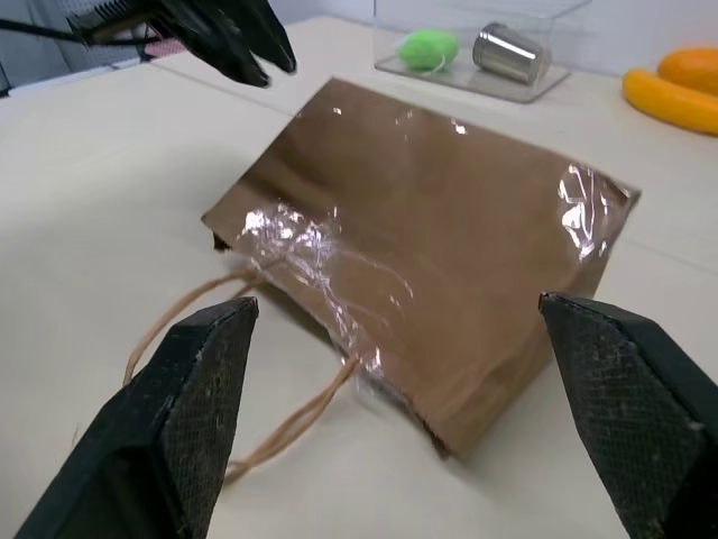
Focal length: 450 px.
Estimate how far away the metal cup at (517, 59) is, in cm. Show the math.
True span ≈ 10.0 cm
Opposite edges: (478, 38), (544, 74)
Span in pixels = √((544 - 478)² + (74 - 38)²) = 75 px
Depth = focal length × true span / span in pixels = 450 × 10.0 / 75 = 60.0 cm
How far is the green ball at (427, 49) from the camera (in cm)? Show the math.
True span ≈ 8.4 cm
Opposite edges: (398, 49), (458, 49)
Span in pixels = 458 - 398 = 60 px
Depth = focal length × true span / span in pixels = 450 × 8.4 / 60 = 63.0 cm
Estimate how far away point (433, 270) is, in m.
0.221
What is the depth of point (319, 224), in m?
0.261
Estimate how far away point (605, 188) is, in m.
0.193
